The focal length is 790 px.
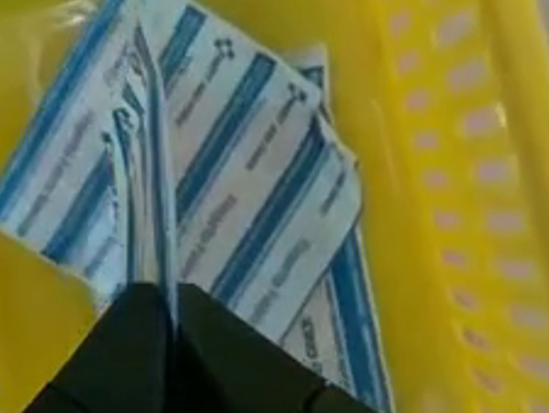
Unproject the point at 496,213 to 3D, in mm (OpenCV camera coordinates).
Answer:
(30, 1, 121)

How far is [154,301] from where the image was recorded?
9.8 centimetres

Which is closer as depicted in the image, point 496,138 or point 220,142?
point 496,138

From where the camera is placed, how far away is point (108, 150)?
15.1 cm

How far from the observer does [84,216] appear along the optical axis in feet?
0.497

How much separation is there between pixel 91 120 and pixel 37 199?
0.019m

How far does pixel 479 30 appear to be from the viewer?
0.112m

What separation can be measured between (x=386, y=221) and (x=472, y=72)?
4.6 cm

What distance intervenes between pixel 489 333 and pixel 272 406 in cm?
7.2

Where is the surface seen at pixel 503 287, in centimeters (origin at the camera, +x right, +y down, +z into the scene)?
(3.2, 1.2, 12.5)

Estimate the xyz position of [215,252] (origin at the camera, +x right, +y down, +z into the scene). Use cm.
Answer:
(-1.2, 0.9, 15.4)

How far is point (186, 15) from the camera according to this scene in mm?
150

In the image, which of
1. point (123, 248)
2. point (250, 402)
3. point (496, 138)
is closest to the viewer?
point (250, 402)

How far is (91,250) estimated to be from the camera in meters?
0.152

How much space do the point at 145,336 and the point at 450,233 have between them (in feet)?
0.235

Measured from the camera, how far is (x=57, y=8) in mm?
162

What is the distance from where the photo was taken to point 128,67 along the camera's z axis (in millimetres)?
150

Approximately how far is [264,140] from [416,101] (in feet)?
0.090

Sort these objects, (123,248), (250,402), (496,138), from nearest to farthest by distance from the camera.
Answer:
(250,402) → (496,138) → (123,248)

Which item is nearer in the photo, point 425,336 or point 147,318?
point 147,318

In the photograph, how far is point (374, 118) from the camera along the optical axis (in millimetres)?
159

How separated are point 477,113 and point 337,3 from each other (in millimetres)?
50

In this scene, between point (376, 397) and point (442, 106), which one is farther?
point (376, 397)
